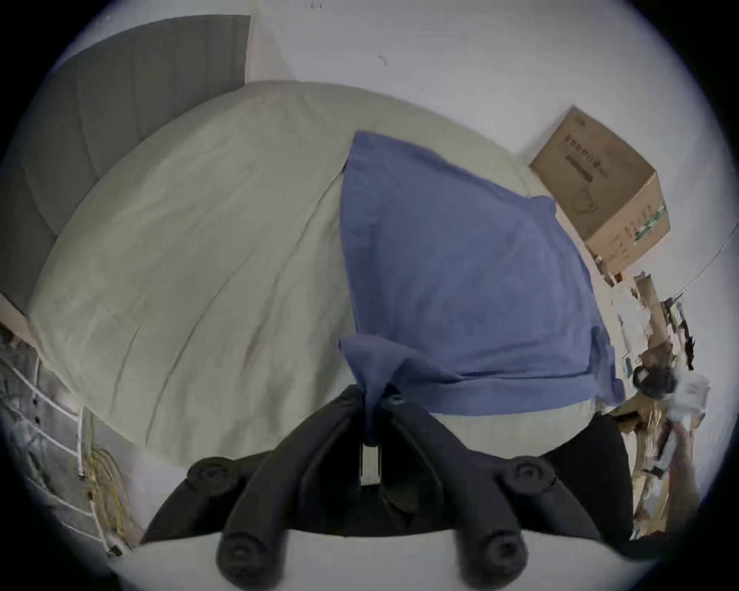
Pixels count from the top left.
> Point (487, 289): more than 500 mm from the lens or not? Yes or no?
No
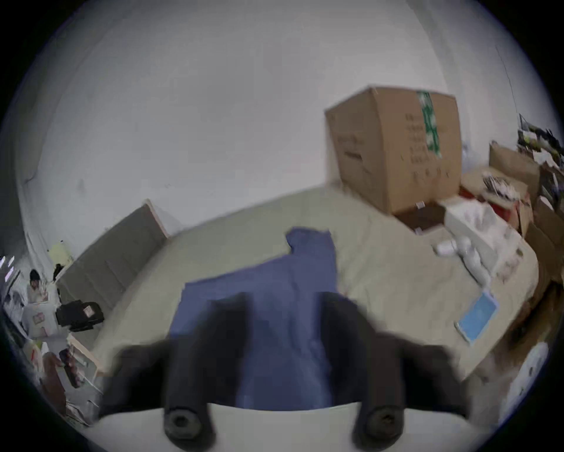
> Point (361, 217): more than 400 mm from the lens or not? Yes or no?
Yes
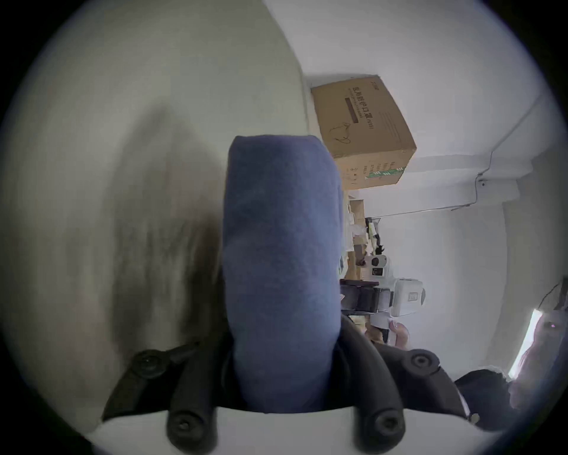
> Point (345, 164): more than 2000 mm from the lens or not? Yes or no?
No
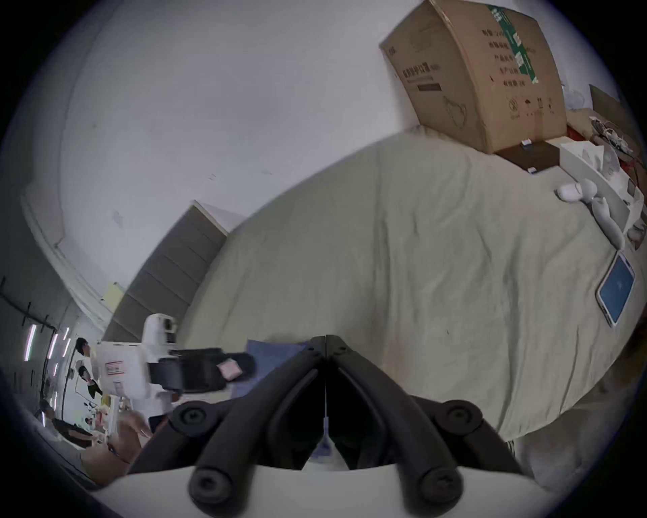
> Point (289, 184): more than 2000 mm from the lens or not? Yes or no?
No
